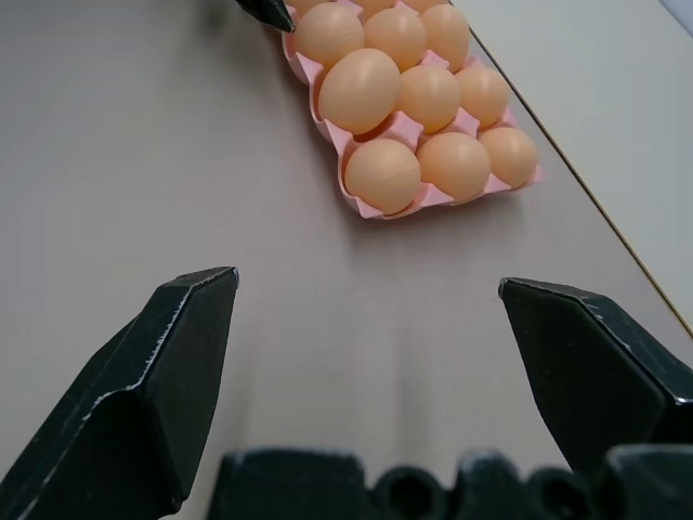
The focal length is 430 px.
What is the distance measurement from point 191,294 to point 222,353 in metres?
0.02

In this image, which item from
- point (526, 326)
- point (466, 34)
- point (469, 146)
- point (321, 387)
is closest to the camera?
point (526, 326)

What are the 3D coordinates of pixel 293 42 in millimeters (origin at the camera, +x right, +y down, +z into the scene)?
(-27, -124, 241)

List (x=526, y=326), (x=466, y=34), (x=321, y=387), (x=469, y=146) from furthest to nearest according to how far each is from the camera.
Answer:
1. (x=466, y=34)
2. (x=469, y=146)
3. (x=321, y=387)
4. (x=526, y=326)

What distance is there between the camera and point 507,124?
0.27 metres

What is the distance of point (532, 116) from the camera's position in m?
0.34

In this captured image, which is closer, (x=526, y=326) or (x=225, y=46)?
(x=526, y=326)

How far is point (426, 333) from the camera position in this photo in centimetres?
21.5

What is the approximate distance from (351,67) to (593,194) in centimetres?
21.0

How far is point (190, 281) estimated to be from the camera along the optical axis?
0.273 ft

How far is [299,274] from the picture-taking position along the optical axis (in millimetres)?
209

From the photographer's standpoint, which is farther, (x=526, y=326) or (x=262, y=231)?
(x=262, y=231)

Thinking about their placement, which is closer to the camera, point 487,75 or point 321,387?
point 321,387

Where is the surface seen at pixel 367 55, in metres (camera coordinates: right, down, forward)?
(0.014, -0.108, 0.226)

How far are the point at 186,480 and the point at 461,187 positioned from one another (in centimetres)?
20.2

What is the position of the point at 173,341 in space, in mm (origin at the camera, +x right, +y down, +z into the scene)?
(-25, 12, 64)

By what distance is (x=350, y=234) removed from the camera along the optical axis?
23.3 cm

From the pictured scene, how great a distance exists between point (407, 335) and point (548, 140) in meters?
0.22

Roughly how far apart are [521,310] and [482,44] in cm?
34.8

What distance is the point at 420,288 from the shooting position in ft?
0.75

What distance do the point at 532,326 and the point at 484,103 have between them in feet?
0.69

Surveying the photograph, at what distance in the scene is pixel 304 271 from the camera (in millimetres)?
211

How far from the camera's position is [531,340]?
0.293 feet
